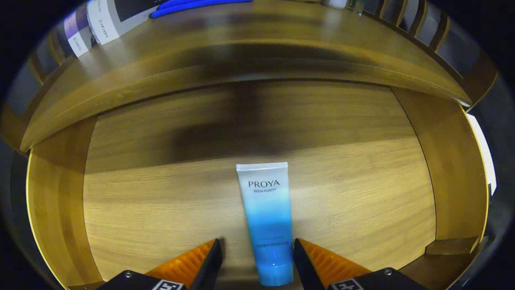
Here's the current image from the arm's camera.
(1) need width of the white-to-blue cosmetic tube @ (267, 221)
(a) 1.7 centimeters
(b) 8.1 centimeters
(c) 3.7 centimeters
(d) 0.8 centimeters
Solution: c
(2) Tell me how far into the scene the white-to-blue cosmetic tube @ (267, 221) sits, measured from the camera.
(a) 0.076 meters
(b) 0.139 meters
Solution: b
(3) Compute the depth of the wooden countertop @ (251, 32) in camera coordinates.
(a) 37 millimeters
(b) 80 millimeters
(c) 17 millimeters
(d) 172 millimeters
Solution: b
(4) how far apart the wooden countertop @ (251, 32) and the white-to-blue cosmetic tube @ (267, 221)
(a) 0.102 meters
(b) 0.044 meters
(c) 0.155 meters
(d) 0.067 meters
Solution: c
